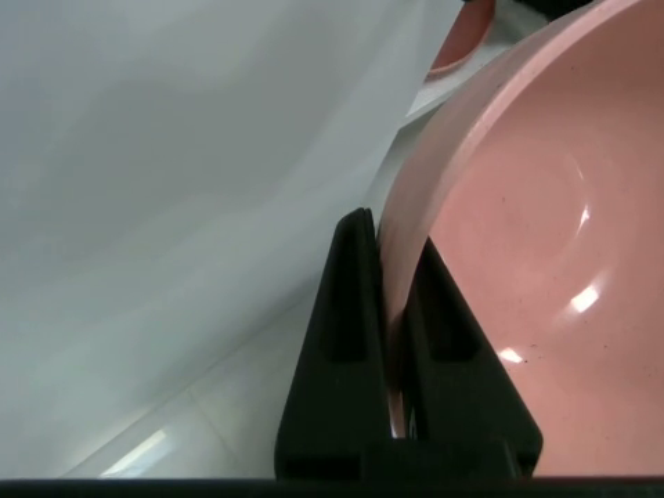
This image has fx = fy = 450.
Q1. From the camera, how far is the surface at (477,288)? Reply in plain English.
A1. The surface at (477,288) has a depth from the camera of 14.8 cm.

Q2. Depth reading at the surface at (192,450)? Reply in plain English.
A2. The surface at (192,450) sits 56.8 cm from the camera.

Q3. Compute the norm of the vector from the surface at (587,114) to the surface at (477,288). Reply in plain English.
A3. Going straight from the surface at (587,114) to the surface at (477,288) covers 6.4 cm.

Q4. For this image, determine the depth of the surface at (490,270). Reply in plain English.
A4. From the viewpoint of this photo, the surface at (490,270) is 14.8 cm away.

